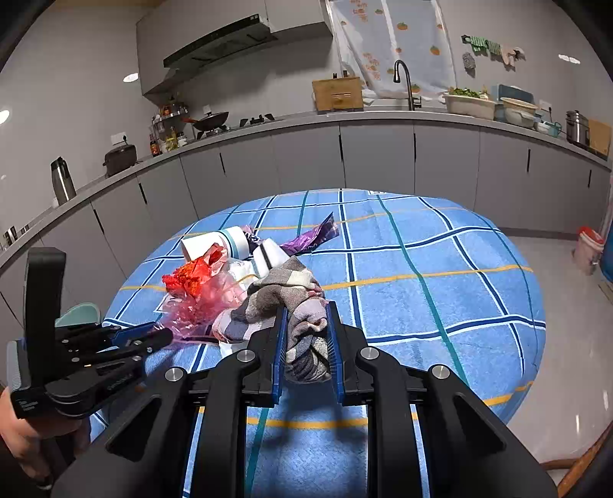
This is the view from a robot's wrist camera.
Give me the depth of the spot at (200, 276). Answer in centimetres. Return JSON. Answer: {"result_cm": 21.6}
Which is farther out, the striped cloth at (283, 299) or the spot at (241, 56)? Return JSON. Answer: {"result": "spot at (241, 56)"}
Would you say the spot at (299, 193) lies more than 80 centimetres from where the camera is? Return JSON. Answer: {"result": false}
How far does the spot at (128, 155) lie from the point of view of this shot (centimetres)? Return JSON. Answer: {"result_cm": 124.9}
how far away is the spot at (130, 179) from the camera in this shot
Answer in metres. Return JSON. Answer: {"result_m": 1.161}
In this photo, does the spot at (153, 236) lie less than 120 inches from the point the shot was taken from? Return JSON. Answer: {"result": true}
